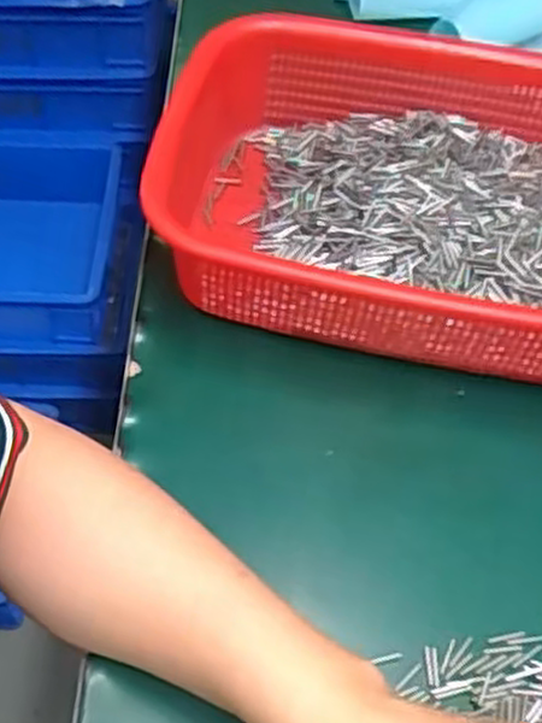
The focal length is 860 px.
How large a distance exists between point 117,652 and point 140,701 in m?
0.034

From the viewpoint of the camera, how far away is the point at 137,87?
118.4 centimetres

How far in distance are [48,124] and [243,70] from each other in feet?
2.484

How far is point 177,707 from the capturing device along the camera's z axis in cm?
36.2

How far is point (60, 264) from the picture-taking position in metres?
1.282

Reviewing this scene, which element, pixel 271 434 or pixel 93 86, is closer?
pixel 271 434

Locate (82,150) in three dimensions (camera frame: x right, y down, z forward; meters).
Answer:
(-0.275, -0.303, 1.245)

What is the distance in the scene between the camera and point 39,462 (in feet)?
1.192

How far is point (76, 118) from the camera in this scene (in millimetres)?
1217

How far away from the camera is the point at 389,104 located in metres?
0.568

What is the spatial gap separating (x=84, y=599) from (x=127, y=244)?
97.5 cm

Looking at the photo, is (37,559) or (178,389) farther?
(178,389)

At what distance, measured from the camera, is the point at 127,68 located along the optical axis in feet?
3.811

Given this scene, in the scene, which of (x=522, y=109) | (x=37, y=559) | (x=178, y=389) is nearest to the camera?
(x=37, y=559)

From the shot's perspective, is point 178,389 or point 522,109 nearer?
point 178,389

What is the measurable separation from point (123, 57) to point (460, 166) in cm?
74.6

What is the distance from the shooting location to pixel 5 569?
36.0cm

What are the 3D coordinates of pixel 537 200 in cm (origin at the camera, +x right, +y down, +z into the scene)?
(15.1, -9.0, 52.2)

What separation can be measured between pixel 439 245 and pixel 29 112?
886 millimetres

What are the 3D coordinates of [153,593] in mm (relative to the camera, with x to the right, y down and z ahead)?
(-46, 91, 327)

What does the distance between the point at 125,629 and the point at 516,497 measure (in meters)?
0.213

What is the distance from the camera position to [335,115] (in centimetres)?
57.6

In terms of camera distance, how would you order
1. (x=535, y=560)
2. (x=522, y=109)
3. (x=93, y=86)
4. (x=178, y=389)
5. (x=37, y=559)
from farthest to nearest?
(x=93, y=86) > (x=522, y=109) > (x=178, y=389) > (x=535, y=560) > (x=37, y=559)
